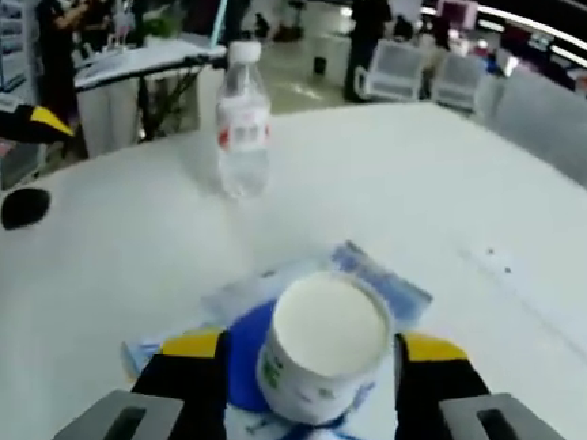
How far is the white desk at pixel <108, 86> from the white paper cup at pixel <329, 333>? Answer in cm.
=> 177.6
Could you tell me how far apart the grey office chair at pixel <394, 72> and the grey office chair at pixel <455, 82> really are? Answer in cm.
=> 65.4
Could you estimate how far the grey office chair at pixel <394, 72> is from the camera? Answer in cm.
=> 214.3
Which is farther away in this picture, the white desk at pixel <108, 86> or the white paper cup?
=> white desk
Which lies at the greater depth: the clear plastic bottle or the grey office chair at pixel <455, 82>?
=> grey office chair
